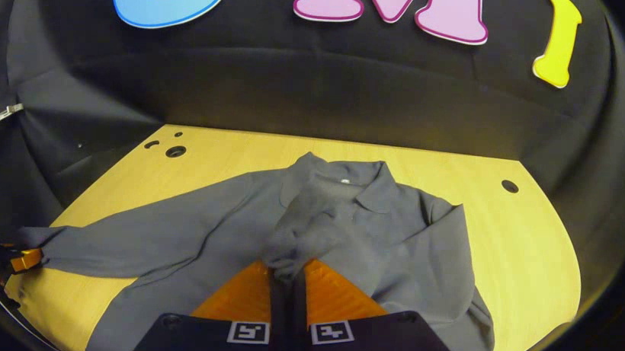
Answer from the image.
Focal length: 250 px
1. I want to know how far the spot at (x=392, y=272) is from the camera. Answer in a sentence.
The camera is separated from the spot at (x=392, y=272) by 29.7 cm.
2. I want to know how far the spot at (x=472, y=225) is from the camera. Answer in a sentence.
The camera is separated from the spot at (x=472, y=225) by 38.1 cm.
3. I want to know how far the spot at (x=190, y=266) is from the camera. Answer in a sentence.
The camera is separated from the spot at (x=190, y=266) by 28.4 cm.
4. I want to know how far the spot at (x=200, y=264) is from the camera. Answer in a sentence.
The camera is separated from the spot at (x=200, y=264) by 29.1 cm.
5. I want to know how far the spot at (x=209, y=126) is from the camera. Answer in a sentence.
The camera is separated from the spot at (x=209, y=126) by 59.1 cm.
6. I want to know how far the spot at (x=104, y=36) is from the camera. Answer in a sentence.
The camera is separated from the spot at (x=104, y=36) by 30.8 cm.
